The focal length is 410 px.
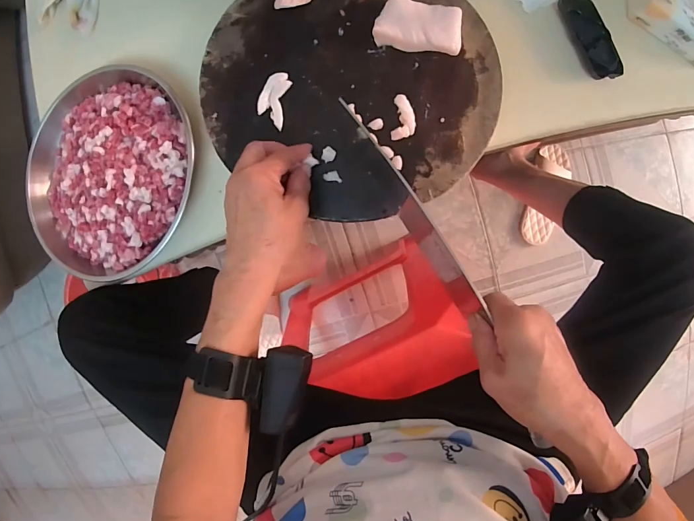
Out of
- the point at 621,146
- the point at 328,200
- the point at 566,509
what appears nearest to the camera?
the point at 566,509

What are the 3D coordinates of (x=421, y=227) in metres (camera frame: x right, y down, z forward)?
(0.169, -0.077, 0.918)

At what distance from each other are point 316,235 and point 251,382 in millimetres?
635

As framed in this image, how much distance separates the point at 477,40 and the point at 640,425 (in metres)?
1.25

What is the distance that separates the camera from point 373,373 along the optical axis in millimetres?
451

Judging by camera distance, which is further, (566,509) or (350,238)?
(350,238)

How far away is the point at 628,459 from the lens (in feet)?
0.73

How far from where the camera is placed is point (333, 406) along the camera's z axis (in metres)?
0.39

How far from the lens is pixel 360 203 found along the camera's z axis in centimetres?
39.9

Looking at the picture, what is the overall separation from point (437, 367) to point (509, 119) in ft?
0.95

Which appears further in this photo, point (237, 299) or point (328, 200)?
point (328, 200)

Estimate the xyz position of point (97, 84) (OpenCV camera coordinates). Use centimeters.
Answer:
(-31.9, -24.3, 42.5)

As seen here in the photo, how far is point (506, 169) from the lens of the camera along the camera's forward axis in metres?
0.63

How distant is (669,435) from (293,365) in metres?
1.42

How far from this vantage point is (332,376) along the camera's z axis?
458 millimetres

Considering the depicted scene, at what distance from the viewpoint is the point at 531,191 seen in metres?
0.58

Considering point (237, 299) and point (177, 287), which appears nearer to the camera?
point (237, 299)

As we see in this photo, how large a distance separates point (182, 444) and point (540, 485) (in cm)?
31.0

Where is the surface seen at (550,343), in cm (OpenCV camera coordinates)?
(14.2, 5.3, 25.2)

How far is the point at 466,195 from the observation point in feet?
2.92

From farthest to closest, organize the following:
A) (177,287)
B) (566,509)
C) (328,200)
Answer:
(177,287) > (328,200) > (566,509)

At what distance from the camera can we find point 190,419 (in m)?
0.28

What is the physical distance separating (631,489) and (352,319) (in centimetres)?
76.4
